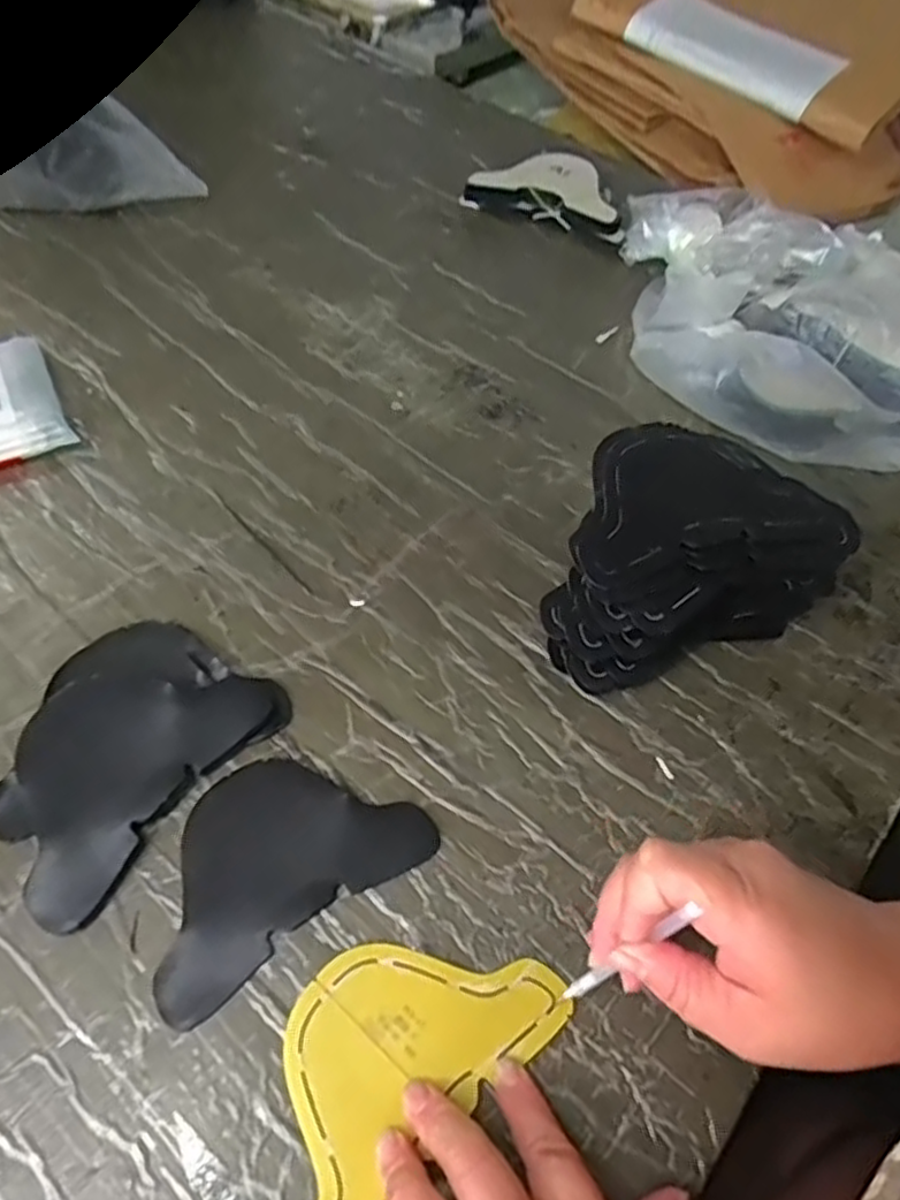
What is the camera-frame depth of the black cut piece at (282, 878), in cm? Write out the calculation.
Edges: (158, 1011), (430, 816)
Real span across the line of sight: about 16.6 cm
Apparent span = sqrt((430 - 158)^2 + (1011 - 816)^2) = 335 px
Focal length: about 760 px
Distance from the camera = focal length * real span / apparent span = 760 * 16.6 / 335 = 37.7 cm
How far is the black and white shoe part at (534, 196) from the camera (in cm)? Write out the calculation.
Edges: (468, 178), (622, 218)
Real span across the line of sight: about 14.6 cm
Apparent span = sqrt((622 - 468)^2 + (218 - 178)^2) = 159 px
Distance from the camera = focal length * real span / apparent span = 760 * 14.6 / 159 = 69.8 cm
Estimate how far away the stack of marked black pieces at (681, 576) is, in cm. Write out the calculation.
Edges: (568, 546), (859, 546)
Real span across the line of sight: about 16.9 cm
Apparent span = 859 - 568 = 291 px
Distance from the camera = focal length * real span / apparent span = 760 * 16.9 / 291 = 44.1 cm
